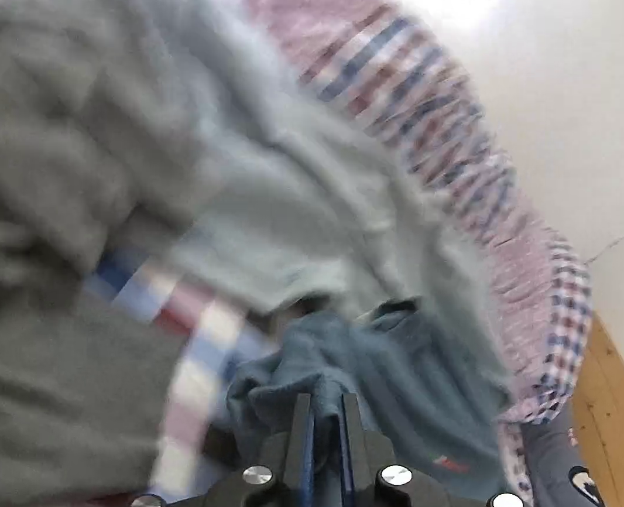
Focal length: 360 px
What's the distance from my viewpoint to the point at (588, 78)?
About 91.4 cm.
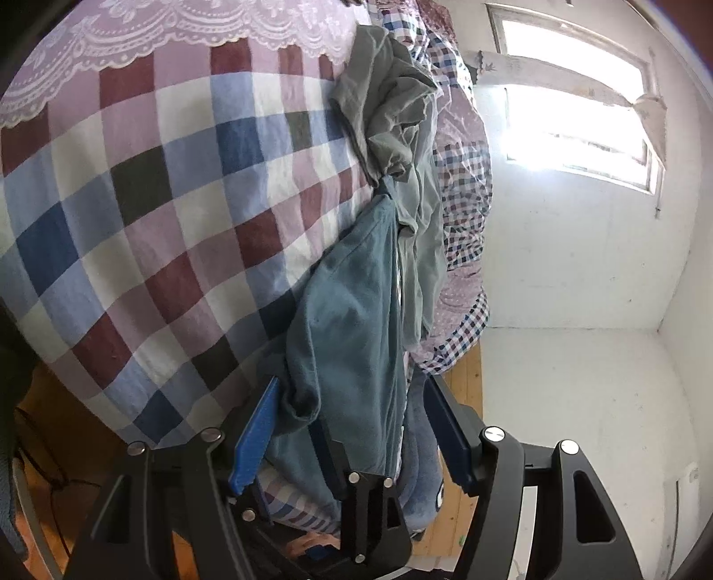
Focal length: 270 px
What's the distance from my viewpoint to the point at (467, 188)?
About 88.0 cm.
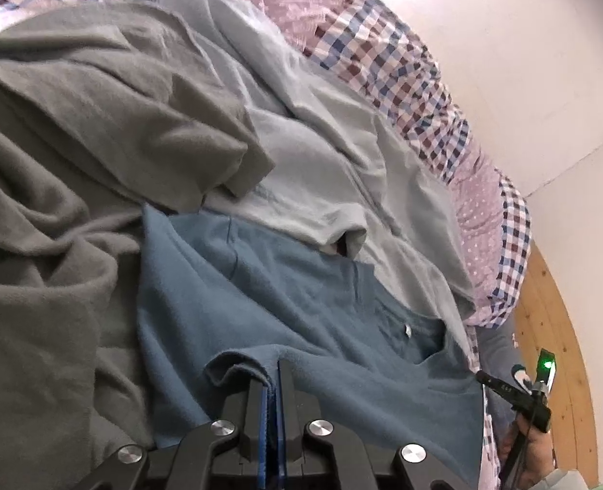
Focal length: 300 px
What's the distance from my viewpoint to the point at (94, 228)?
About 10.3 cm.
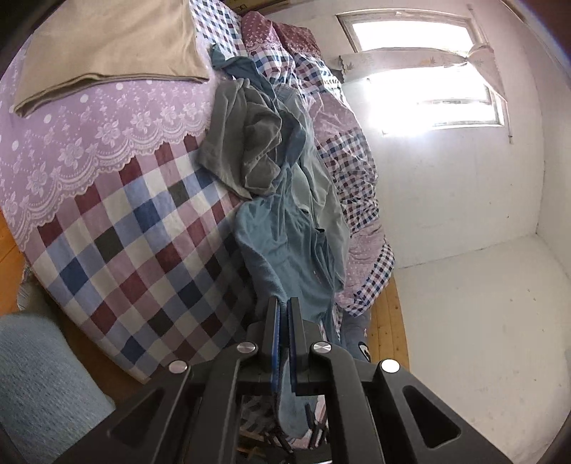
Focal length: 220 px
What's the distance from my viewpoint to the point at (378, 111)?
About 113.0 cm.
